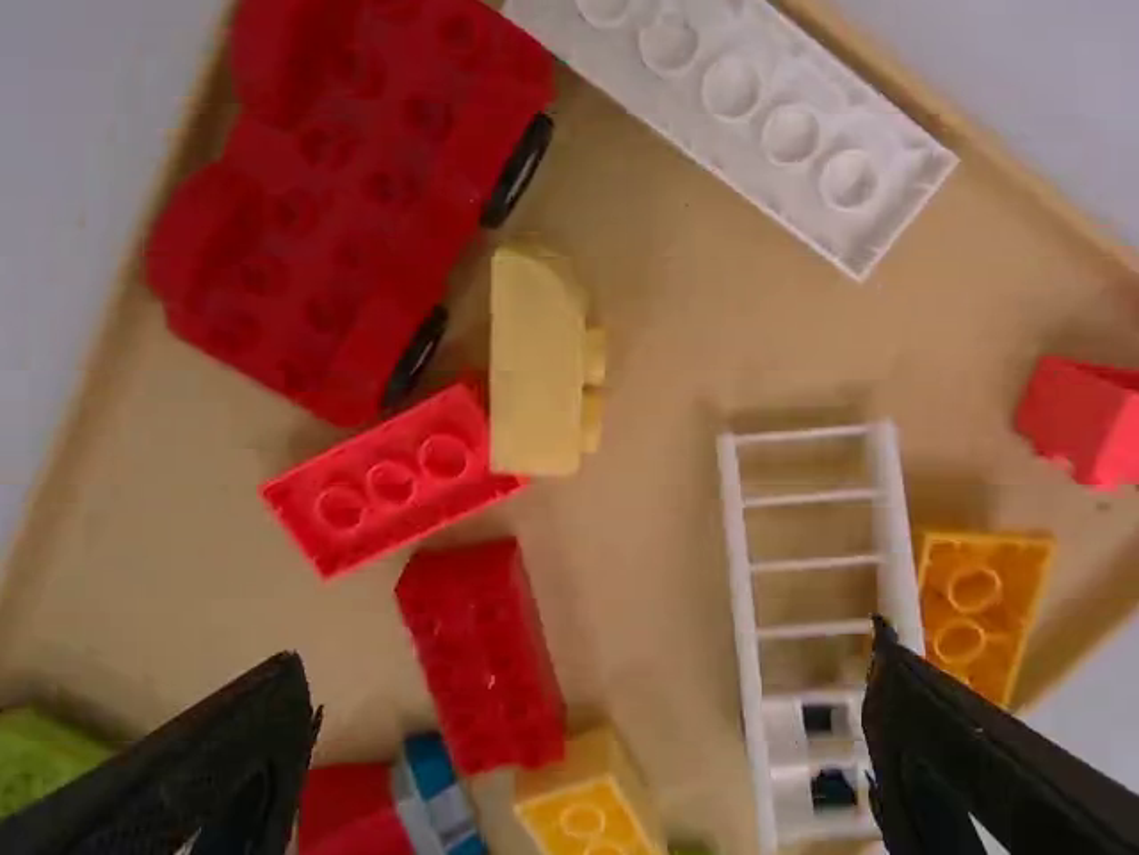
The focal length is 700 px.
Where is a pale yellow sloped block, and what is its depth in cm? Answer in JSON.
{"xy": [538, 357], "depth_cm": 14.9}
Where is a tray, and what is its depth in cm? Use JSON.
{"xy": [659, 357], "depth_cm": 18.1}
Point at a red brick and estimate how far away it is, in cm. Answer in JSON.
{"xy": [395, 478], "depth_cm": 17.9}
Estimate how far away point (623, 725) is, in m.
0.222
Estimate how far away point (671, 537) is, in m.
0.199
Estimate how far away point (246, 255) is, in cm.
14.8
